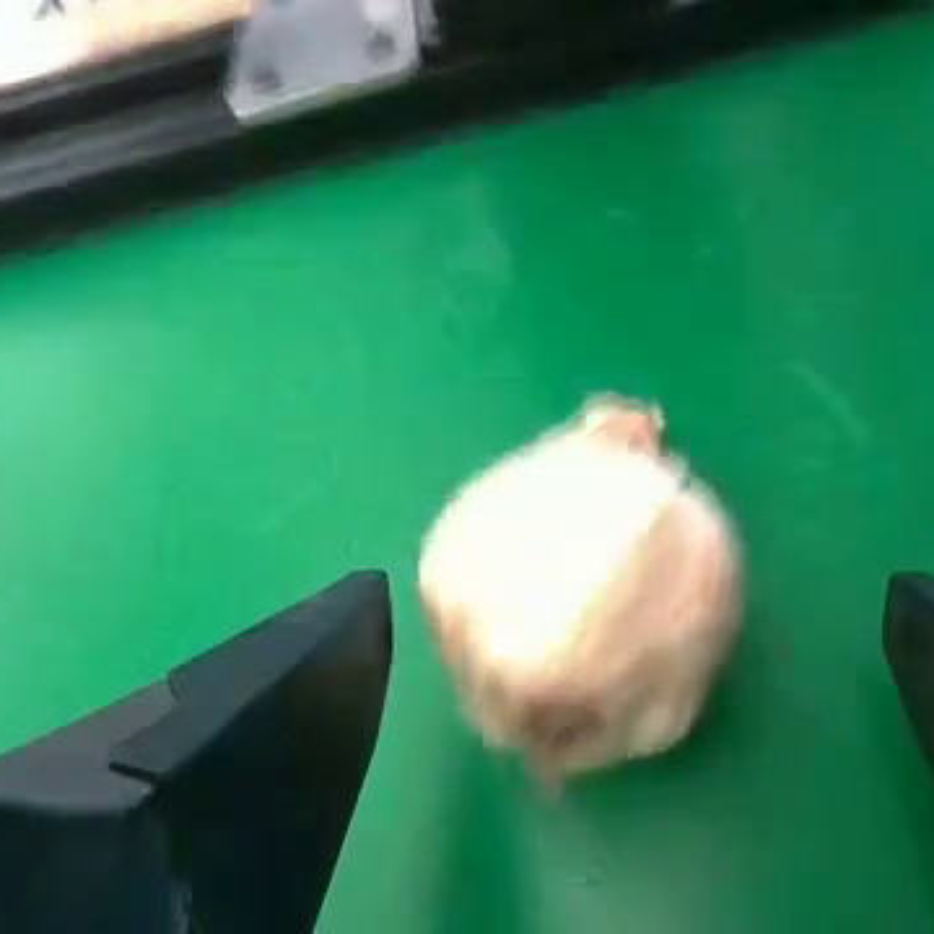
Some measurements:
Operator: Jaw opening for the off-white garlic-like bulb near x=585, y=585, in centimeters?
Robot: 4.1 cm.
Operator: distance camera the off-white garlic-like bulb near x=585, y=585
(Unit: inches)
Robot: 3.8 in.
